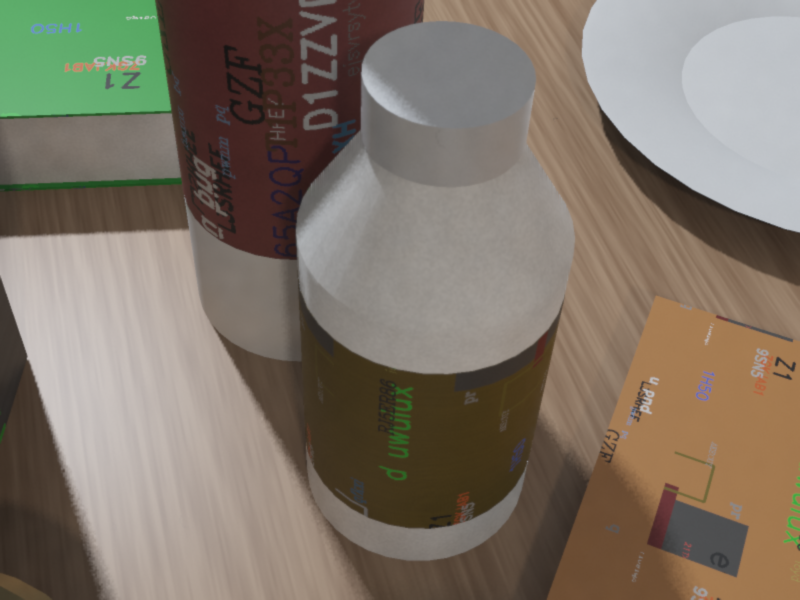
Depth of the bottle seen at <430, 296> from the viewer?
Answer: It's 7.8 inches away.
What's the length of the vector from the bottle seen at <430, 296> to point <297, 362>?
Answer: Approximately 4.3 inches.
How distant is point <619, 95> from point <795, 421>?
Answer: I get 5.2 inches.
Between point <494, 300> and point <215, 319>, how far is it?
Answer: My estimate is 4.9 inches.
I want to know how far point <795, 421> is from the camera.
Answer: About 10.9 inches from the camera.
